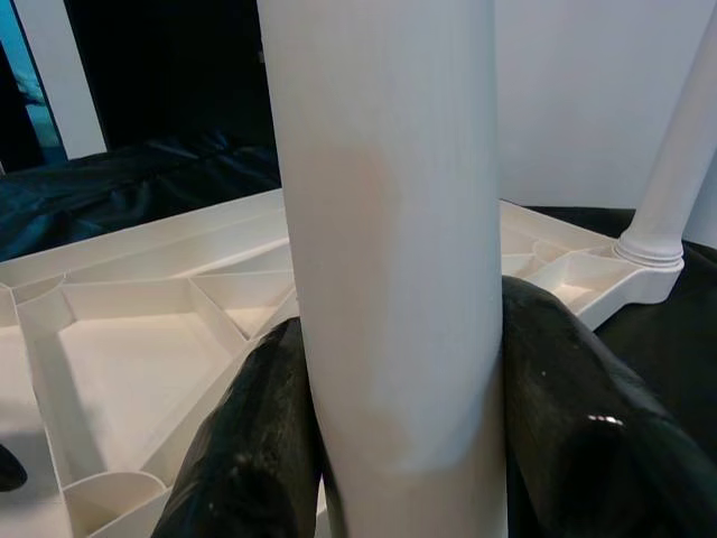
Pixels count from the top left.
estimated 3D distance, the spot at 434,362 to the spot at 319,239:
2.3 centimetres
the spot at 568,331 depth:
6.5 centimetres
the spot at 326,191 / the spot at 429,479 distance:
4.5 centimetres
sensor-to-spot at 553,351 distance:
6.2 centimetres
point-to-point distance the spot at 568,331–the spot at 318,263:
3.7 centimetres
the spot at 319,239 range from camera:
6.2 centimetres
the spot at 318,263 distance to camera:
6.3 centimetres
